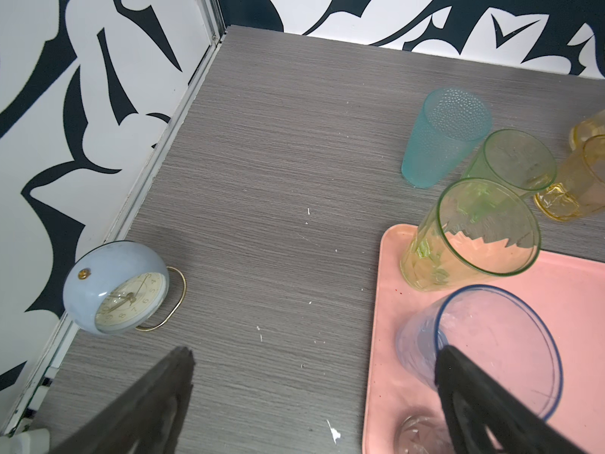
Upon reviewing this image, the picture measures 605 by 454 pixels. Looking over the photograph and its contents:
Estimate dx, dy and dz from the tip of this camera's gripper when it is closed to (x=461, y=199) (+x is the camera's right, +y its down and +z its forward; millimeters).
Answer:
(149, -73, 140)

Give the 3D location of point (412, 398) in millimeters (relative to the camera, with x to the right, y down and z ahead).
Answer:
(122, 176, 281)

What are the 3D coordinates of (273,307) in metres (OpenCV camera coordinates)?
(-0.035, 0.094, 0.323)

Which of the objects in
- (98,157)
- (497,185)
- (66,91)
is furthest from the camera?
(98,157)

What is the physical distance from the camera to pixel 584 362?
0.287 meters

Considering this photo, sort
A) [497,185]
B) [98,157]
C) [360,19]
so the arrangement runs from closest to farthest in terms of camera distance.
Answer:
[497,185] < [98,157] < [360,19]

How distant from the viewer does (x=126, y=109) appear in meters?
0.411

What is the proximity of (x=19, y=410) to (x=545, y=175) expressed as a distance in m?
0.688

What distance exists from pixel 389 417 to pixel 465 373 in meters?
0.249

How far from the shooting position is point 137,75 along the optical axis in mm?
416

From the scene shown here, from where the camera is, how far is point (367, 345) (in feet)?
0.998

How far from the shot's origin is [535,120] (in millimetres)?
427

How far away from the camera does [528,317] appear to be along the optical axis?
0.179 meters

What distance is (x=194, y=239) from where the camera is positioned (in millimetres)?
359

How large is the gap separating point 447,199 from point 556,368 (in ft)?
0.433

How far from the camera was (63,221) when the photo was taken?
355mm

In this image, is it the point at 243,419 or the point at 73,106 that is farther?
the point at 73,106

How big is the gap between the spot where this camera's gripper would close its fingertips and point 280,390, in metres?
0.232

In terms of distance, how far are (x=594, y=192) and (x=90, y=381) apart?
0.625 m

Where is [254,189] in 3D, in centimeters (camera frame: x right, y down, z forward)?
(-7.1, -5.4, 38.7)

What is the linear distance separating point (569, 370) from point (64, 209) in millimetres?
656

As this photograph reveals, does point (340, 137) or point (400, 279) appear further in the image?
point (340, 137)

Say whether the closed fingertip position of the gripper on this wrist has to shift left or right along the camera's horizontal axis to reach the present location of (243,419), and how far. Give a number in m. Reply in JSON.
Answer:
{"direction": "left", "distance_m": 0.066}

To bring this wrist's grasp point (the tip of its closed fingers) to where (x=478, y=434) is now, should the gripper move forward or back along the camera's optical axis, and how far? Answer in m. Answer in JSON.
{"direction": "back", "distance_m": 0.019}

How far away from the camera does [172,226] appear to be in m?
0.368

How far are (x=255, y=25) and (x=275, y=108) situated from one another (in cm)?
25.8

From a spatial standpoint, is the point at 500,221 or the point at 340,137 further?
the point at 340,137
